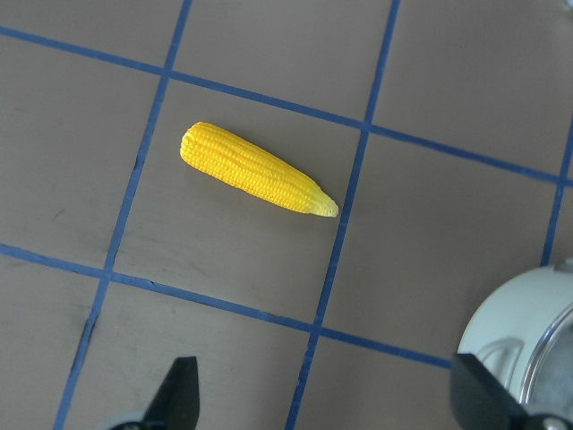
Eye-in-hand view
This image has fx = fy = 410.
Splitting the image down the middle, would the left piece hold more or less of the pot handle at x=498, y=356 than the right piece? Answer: Less
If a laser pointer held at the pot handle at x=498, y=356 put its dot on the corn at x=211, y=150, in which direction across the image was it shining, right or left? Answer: Left
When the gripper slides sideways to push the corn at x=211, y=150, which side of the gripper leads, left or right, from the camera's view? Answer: Left
